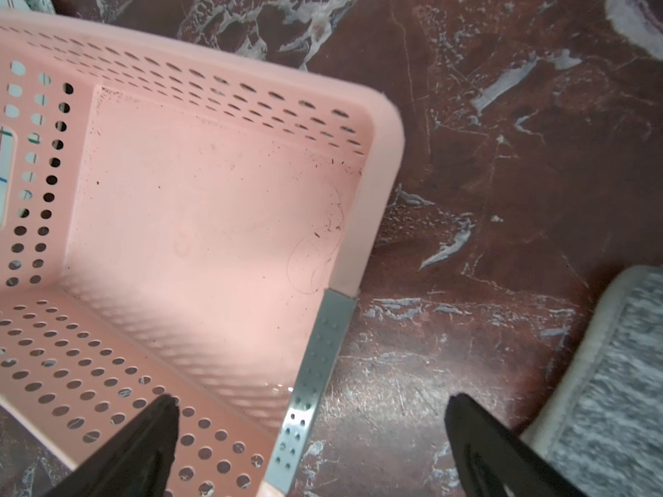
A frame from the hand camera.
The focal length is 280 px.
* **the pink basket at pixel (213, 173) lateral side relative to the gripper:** left
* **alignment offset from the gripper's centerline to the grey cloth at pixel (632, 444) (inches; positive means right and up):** (5.4, -1.4)
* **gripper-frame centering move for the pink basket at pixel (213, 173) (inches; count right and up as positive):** (-3.0, 1.5)
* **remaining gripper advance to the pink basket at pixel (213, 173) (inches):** 5.9
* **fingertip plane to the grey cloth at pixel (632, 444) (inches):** 0.4
